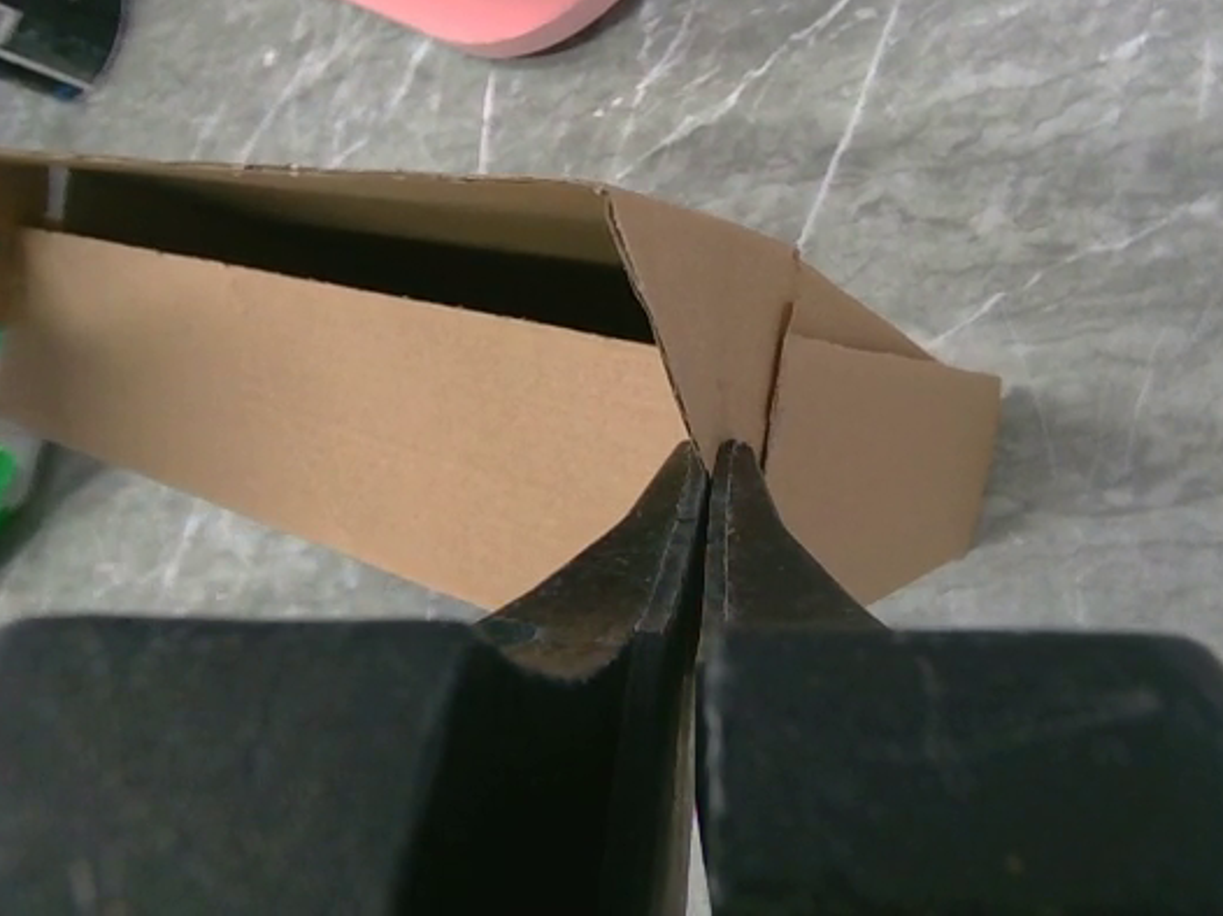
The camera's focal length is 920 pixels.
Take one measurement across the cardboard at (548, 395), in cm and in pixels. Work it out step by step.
Actual span: about 31.0 cm
Edges: (3, 365), (996, 420)
Span in the image = sqrt((996 - 3)^2 + (420 - 365)^2) = 995 px
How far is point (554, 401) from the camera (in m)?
0.175
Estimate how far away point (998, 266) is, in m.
0.336
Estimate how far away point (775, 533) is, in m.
0.103
